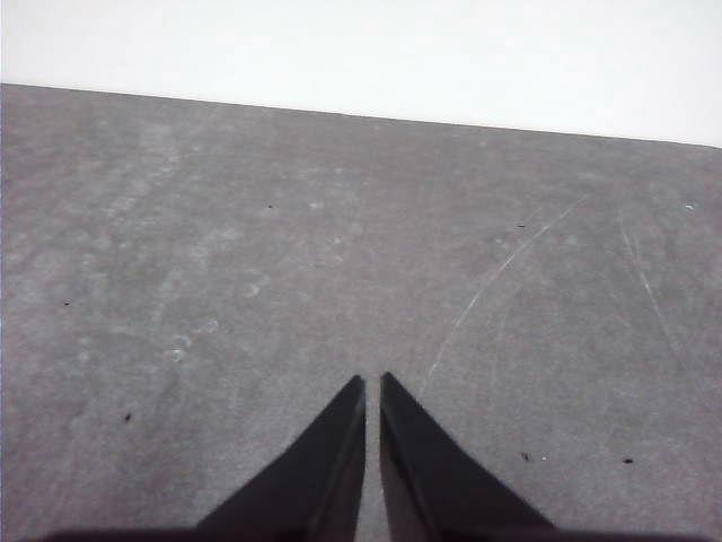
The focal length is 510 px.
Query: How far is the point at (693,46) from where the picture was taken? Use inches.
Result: The camera is 24.7 inches from the point at (693,46).
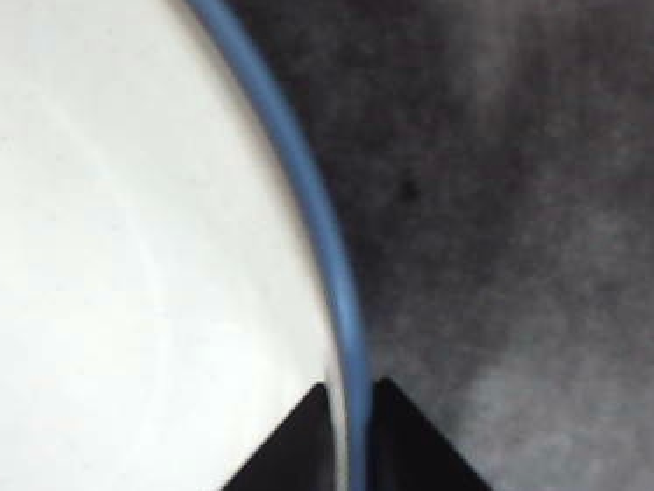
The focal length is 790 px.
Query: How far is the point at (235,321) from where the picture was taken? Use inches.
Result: The camera is 5.7 inches from the point at (235,321).
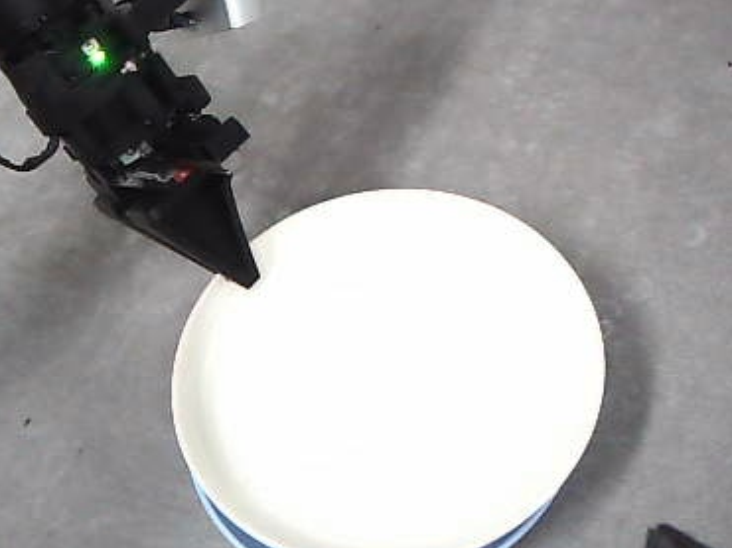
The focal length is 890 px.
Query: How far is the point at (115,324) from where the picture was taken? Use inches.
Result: The camera is 20.7 inches from the point at (115,324).
